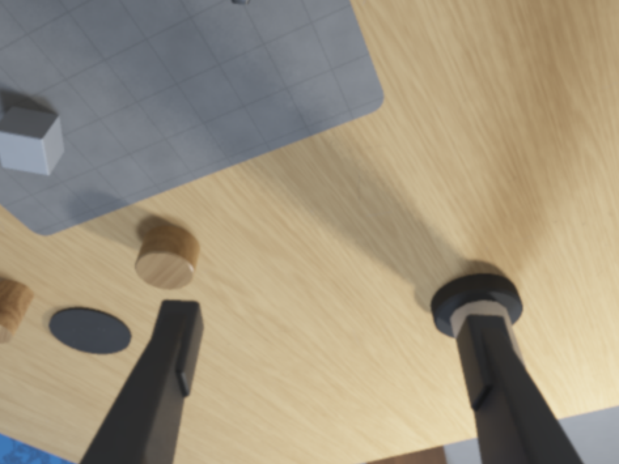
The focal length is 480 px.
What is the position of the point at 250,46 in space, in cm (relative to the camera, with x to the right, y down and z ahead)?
(-3.9, -12.3, 32.0)

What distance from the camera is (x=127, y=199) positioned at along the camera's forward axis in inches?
16.23

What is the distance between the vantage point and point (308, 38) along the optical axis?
1.038 feet

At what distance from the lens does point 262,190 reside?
407 millimetres

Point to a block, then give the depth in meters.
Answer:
(29,140), 0.333 meters

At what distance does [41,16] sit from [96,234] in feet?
0.647

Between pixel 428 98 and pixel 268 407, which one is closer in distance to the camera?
pixel 428 98

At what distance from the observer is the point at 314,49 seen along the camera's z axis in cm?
32.1

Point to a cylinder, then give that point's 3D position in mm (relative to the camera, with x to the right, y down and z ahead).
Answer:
[168,258], at (-121, 22, 415)

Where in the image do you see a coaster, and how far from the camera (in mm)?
(90, 331), 545 mm

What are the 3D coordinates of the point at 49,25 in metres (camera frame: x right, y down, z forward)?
(-0.167, -0.133, 0.310)

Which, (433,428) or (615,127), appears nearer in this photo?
(615,127)

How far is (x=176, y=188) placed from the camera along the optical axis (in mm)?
406

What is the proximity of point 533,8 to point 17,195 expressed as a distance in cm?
41.6

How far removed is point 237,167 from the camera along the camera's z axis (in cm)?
39.1

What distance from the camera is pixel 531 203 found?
1.368 feet

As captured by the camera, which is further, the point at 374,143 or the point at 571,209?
the point at 571,209

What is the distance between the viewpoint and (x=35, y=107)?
1.153 ft

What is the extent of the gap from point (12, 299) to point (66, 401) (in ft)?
0.862
